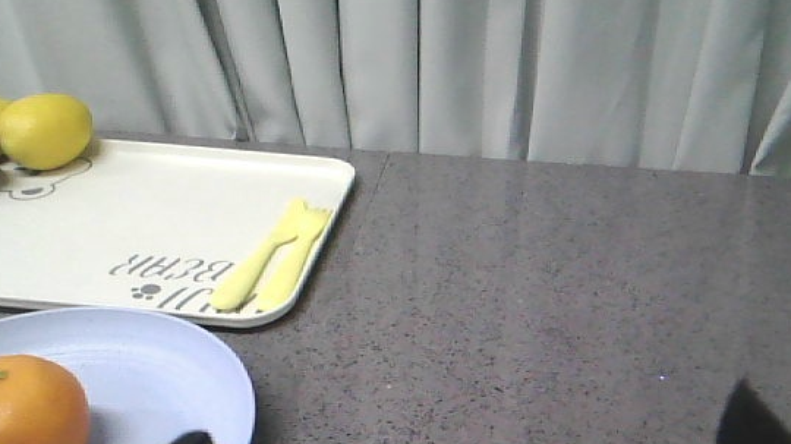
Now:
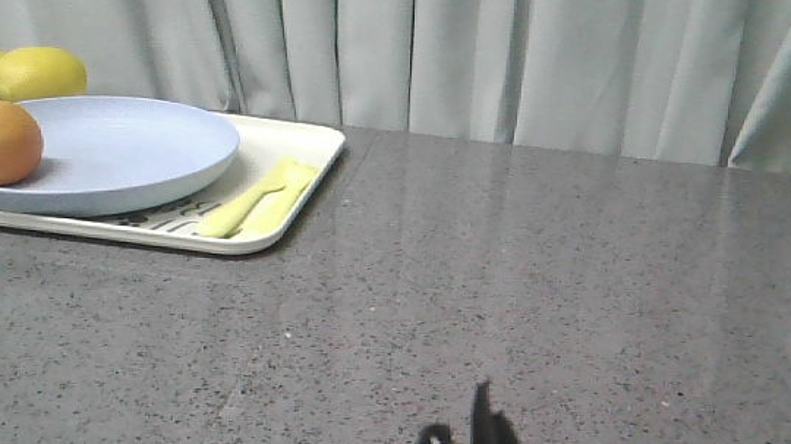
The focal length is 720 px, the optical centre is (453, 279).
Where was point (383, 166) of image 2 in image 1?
[394, 199]
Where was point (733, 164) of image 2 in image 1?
[755, 171]
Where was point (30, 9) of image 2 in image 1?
[29, 48]
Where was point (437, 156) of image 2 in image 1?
[449, 182]
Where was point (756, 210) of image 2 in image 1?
[781, 228]
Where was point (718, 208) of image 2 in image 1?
[741, 229]
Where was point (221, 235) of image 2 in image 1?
[236, 304]
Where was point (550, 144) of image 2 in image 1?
[565, 158]
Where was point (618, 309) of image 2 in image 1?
[639, 369]
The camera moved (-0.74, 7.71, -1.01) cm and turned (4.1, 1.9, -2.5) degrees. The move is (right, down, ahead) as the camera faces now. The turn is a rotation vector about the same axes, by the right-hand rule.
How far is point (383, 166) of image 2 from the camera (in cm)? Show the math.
In image 1: (394, 199)
Lens distortion: small
Corrected for the turn = (394, 199) rotated by (-4.1, -1.9, 2.5) degrees = (373, 248)
Shift in y = 248 - 166 = 82 px
Pixels from centre = 248 - 279 = -31 px
Depth = (focal length * move down - pixels from centre * move ahead) / shift = (720 * 7.71 - (-31) * (-1.01)) / 82 = (5551.2 - 31.31) / 82 = 5519.89 / 82 = 67.3 cm
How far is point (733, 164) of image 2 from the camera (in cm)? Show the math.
In image 1: (755, 171)
Lens distortion: small
Corrected for the turn = (755, 171) rotated by (-4.1, -1.9, 2.5) degrees = (728, 237)
Shift in y = 237 - 164 = 73 px
Pixels from centre = 237 - 279 = -42 px
Depth = (focal length * move down - pixels from centre * move ahead) / shift = (720 * 7.71 - (-42) * (-1.01)) / 73 = (5551.2 - 42.42) / 73 = 5508.78 / 73 = 75.5 cm
